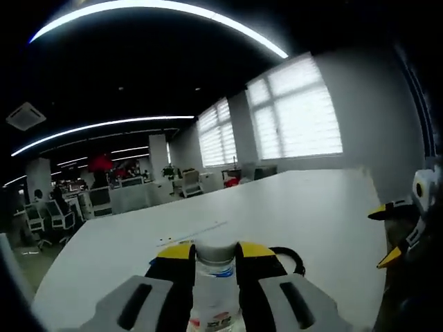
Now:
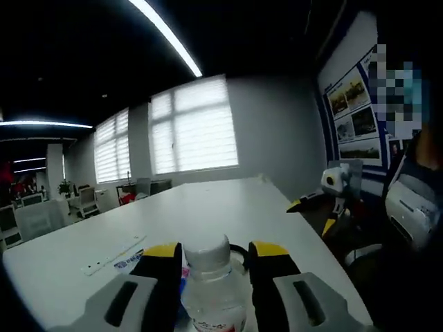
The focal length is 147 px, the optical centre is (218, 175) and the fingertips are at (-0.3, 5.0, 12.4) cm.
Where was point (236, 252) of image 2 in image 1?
[283, 255]
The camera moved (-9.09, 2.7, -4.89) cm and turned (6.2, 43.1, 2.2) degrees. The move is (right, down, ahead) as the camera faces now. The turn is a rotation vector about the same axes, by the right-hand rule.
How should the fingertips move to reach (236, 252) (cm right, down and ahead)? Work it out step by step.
In image 1: (283, 255)
Lens distortion: too large to triangulate
Estimated depth ~ 34.3 cm
Right of the camera ~ 4.6 cm
Down from the camera ~ 20.0 cm
Offset = (right, down, depth) - fingertips = (4.6, 20.0, 34.3) - (-0.3, 5.0, 12.4) = (4.9, 15.0, 21.9) cm
Between the fingers? no
